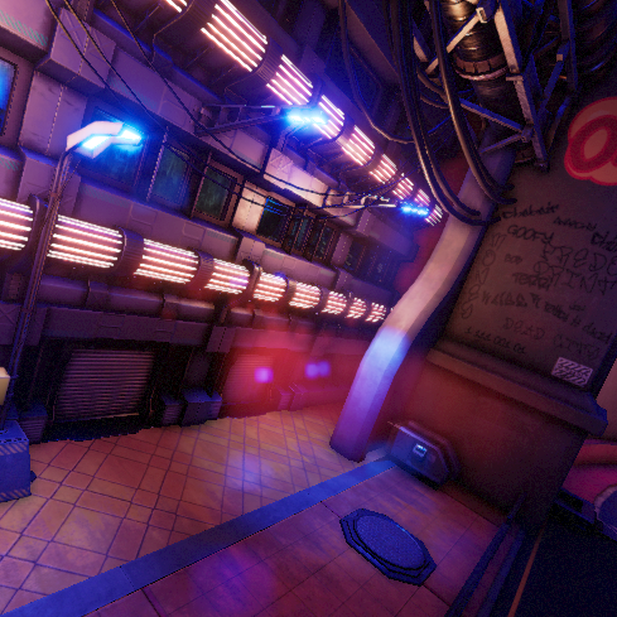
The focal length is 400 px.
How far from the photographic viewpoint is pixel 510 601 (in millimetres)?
9288

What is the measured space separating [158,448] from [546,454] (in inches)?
454

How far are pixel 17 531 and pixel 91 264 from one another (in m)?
4.53

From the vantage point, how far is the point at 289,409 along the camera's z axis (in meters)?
14.9

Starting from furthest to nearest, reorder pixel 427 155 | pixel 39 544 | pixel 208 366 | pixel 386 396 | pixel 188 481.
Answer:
pixel 386 396 → pixel 208 366 → pixel 427 155 → pixel 188 481 → pixel 39 544

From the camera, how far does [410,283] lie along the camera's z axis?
61.1ft

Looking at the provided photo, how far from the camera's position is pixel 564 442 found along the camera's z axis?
504 inches

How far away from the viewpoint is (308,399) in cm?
1592

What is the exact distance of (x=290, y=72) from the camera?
9.11 m

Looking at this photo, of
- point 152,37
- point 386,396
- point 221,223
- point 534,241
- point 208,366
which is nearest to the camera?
point 152,37

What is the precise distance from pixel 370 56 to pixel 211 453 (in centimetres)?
1217

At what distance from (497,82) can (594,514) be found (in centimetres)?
1528

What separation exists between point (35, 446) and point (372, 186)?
489 inches

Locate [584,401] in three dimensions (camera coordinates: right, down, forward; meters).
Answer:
(8.19, 2.83, 12.83)

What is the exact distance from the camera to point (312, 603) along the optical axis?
22.1 ft

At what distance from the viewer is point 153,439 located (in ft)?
31.6

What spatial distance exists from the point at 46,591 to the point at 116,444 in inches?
154

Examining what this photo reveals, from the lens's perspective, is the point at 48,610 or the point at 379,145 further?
the point at 379,145

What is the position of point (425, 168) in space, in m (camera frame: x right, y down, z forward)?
(2.59, -3.14, 9.48)

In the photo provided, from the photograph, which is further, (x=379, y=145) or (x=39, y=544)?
(x=379, y=145)

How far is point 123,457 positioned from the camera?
27.9 feet

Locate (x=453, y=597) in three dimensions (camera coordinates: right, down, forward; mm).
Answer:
(2906, 5882, 8338)

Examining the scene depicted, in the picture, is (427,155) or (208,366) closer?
(427,155)
